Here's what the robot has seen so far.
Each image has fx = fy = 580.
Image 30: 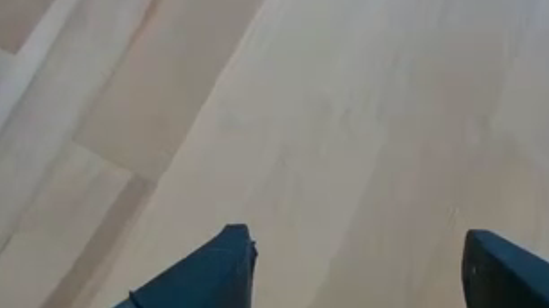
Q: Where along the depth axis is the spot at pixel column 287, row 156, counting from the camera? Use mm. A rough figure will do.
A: 298 mm
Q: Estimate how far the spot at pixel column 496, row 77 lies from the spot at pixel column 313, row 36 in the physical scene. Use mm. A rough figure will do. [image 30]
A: 106 mm
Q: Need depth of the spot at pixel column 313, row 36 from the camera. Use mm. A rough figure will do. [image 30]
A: 316 mm
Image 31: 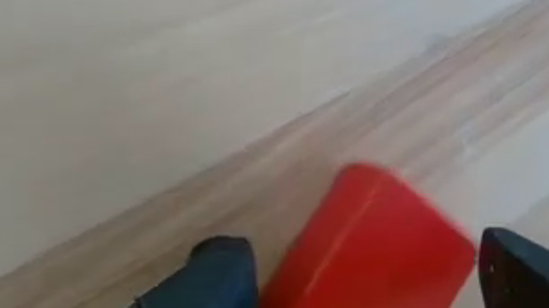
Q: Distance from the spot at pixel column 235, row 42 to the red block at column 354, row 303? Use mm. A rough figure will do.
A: 54 mm
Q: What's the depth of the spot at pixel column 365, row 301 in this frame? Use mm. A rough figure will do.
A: 111 mm
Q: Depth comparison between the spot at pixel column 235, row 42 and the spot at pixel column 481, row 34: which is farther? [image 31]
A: the spot at pixel column 481, row 34
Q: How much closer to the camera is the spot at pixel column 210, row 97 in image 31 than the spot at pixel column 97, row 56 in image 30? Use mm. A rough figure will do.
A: 193 mm
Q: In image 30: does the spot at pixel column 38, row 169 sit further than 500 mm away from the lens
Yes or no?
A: no
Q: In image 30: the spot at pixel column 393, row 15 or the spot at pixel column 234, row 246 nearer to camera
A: the spot at pixel column 234, row 246
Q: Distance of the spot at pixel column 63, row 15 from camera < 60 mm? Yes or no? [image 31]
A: no
